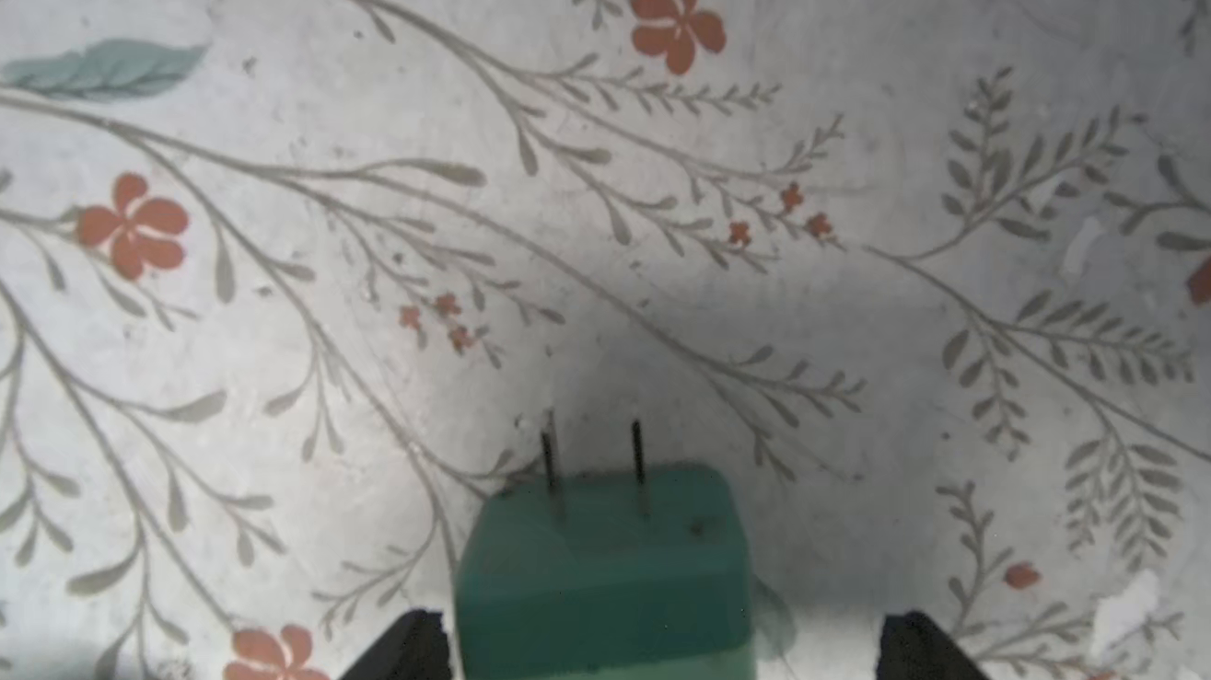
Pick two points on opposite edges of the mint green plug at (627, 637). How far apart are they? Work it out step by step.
True size ≈ 3.9 cm
Edge pixels: (455, 642), (753, 634)
Size in pixels = √((753 - 455)² + (642 - 634)²) = 298 px
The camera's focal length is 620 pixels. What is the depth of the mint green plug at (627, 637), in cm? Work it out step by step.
Depth = focal length · true size / size in pixels = 620 · 3.9 / 298 = 8.1 cm
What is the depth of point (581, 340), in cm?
10.4
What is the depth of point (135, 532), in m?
0.103
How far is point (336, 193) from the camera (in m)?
0.097
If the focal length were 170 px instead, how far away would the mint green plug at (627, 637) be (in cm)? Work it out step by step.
Depth = focal length · true size / size in pixels = 170 · 3.9 / 298 = 2.2 cm
